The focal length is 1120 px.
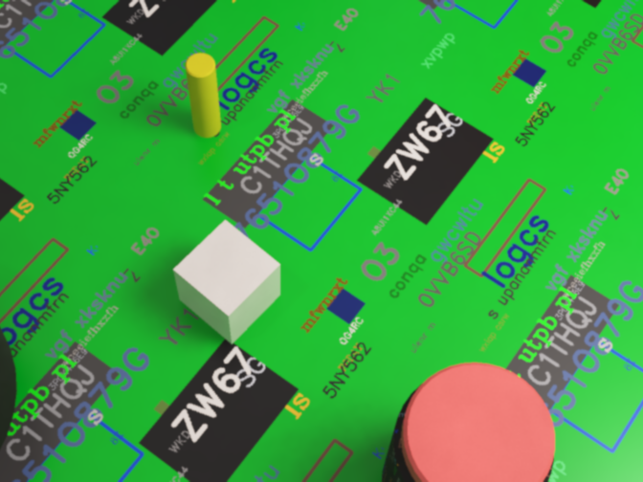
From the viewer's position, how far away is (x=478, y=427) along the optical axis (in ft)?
1.856

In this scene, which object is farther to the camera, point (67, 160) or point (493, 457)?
point (67, 160)

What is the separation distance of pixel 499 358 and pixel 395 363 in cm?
6.6

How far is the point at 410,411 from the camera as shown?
569 mm

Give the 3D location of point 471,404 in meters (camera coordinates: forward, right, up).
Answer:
(0.571, 0.077, -0.083)

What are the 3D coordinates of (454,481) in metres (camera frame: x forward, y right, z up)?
(0.553, 0.066, -0.119)

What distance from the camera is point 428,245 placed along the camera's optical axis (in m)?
0.734

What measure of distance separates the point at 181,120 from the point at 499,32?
240 millimetres

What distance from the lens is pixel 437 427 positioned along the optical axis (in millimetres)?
565

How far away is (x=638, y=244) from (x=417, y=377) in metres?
0.177

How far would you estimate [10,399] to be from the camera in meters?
0.664

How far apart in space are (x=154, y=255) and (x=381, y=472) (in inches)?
7.95

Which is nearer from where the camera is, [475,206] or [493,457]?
[493,457]

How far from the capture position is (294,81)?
31.08 inches

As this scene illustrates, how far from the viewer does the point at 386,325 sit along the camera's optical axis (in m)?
0.708

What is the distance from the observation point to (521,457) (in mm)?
559

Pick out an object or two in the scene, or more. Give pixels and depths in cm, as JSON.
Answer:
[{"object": "cylinder", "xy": [203, 95], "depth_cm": 72.0}, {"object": "block", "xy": [228, 281], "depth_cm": 66.9}]
